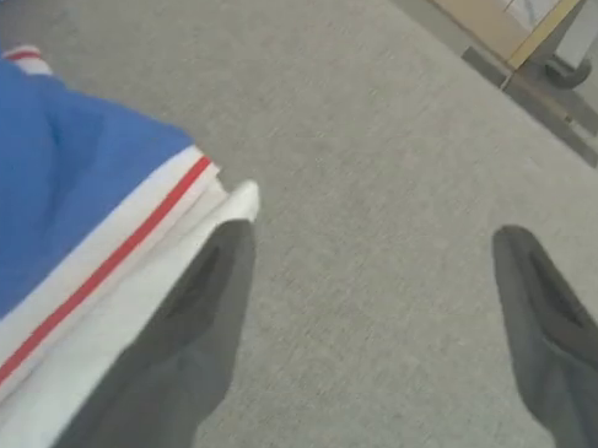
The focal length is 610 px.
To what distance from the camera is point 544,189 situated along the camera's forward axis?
33.4cm

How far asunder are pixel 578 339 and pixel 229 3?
0.295 m

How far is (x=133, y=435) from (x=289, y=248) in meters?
0.193

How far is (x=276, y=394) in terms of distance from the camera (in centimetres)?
23.3

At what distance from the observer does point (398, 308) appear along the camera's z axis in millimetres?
266

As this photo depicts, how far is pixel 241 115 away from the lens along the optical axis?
293mm

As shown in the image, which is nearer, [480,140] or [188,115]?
[188,115]

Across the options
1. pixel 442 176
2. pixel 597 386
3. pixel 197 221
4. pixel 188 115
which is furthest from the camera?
pixel 442 176

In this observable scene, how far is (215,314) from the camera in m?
0.089

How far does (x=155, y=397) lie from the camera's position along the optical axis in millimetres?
77

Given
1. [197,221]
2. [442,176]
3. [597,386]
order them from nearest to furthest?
[597,386] < [197,221] < [442,176]

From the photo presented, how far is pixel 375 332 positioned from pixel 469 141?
0.135 m

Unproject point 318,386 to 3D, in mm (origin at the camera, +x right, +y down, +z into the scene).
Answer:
(8, 62, 239)

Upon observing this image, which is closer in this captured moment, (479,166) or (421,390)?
(421,390)

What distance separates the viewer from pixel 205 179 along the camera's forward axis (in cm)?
25.6

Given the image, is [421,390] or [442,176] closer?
[421,390]

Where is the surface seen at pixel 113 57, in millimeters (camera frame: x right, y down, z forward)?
(-86, -78, 286)

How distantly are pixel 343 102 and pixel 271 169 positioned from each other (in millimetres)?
64

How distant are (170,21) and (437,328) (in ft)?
0.654

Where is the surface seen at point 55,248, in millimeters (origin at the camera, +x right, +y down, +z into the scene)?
(-87, 8, 229)

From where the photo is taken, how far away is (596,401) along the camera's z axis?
71mm

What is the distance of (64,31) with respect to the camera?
0.931ft

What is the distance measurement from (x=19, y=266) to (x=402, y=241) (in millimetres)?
159
